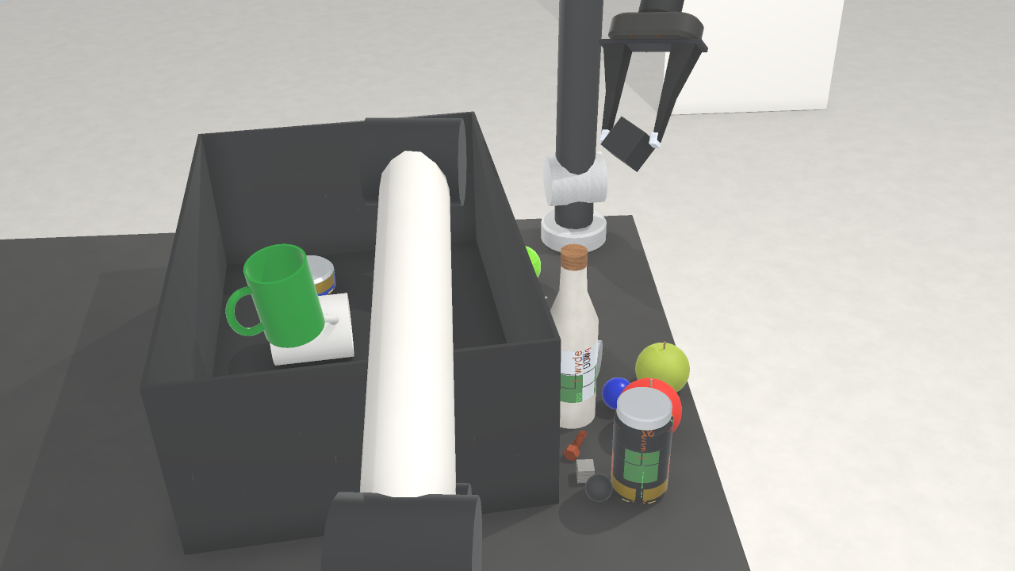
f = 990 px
quick q: the jar at (641, 445) farther from cam than the spot at pixel (487, 179)? -> no
Has the mug at (281, 300) got more than 2 m of space between it and the camera? -> no
Out of the spot at pixel (284, 185) and the cube at (628, 143), which is closer in? -> the cube at (628, 143)
Identify the one closer to the camera: the spot at pixel (507, 113) or the spot at pixel (496, 293). -> the spot at pixel (496, 293)
Range to the spot at pixel (732, 342), in m? Roughly is fine. -> 2.5 m
Range to the block at (584, 469), in m? Roughly is fine. -> 1.1 m
